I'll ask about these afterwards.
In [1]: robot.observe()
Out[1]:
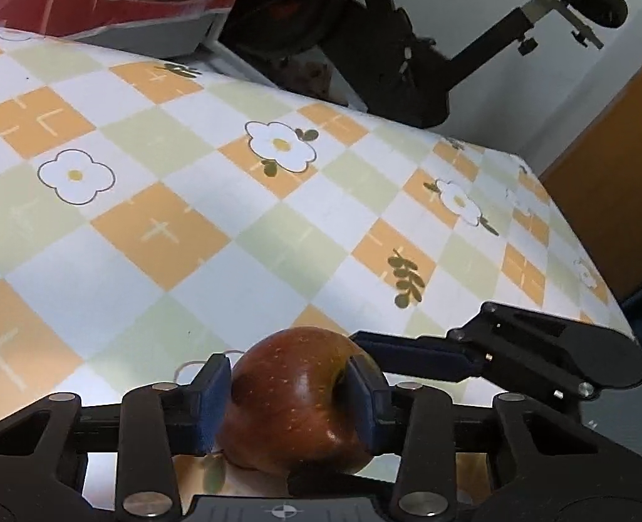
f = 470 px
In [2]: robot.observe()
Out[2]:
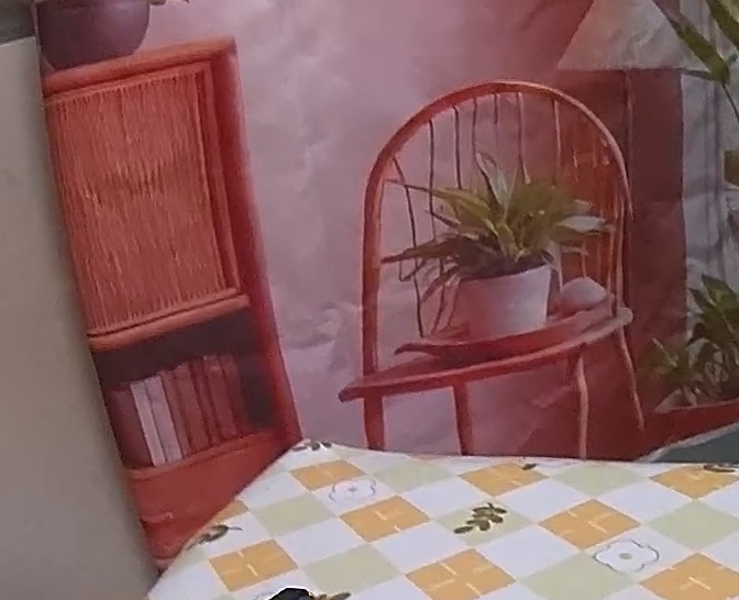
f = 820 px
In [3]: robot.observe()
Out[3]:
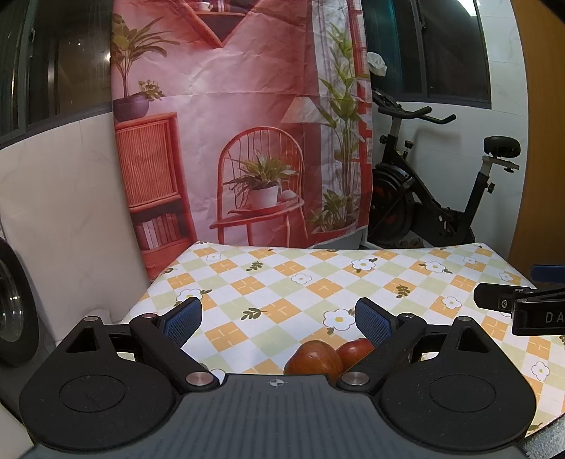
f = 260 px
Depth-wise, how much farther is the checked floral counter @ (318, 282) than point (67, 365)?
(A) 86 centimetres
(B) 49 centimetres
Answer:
(B) 49 centimetres
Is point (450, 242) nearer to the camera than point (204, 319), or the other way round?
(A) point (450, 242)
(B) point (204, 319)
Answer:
(B) point (204, 319)
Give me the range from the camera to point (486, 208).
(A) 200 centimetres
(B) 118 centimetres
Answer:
(B) 118 centimetres
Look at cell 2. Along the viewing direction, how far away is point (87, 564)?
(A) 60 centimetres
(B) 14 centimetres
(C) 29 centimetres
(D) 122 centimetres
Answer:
(D) 122 centimetres
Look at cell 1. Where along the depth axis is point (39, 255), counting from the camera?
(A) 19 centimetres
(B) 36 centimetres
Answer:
(A) 19 centimetres
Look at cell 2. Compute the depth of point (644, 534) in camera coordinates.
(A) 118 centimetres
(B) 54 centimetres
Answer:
(B) 54 centimetres
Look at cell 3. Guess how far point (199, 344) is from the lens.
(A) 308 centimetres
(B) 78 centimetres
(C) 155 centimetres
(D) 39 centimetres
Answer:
(D) 39 centimetres
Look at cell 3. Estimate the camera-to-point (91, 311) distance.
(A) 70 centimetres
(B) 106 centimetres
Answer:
(B) 106 centimetres
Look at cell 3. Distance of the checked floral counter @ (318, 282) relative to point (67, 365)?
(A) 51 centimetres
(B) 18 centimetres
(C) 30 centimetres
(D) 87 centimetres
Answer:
(A) 51 centimetres
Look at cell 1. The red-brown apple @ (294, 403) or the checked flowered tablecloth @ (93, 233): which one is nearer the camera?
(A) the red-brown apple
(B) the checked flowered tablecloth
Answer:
(A) the red-brown apple
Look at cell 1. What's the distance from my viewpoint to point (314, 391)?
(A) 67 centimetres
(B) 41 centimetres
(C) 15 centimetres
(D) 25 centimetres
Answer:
(C) 15 centimetres
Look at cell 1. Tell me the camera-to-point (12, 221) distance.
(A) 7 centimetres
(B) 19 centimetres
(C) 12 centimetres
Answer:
(B) 19 centimetres
